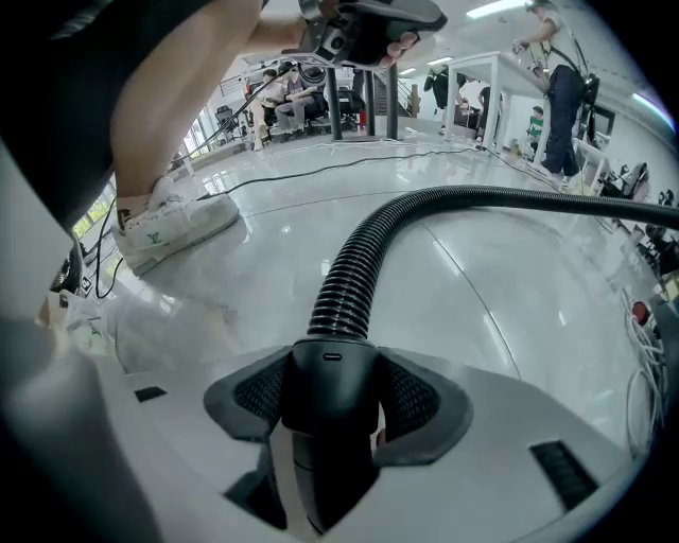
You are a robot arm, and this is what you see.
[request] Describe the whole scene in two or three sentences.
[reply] This is a wide fisheye view of a bright indoor room with a glossy pale floor, where a ribbed black hose runs from a black fitting in the foreground off to the right. At the upper left, a person's bare leg in a white shoe is close by, and a hand holds a dark device at the top. In the background, some people are seated while others stand, near a white table-like frame, and loose cables lie on the floor.
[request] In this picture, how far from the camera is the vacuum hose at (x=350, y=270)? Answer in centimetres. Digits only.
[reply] 10.1
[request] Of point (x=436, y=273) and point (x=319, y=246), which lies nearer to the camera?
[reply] point (x=436, y=273)
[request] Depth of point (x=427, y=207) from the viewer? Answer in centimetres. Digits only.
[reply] 19.0
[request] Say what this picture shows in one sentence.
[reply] A fisheye view shows a ribbed black hose curving over a shiny pale floor from a black fitting in the foreground, with several people in a bright room beyond.
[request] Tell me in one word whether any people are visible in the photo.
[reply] Yes
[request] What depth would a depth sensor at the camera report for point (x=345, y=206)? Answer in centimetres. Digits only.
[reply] 24.5
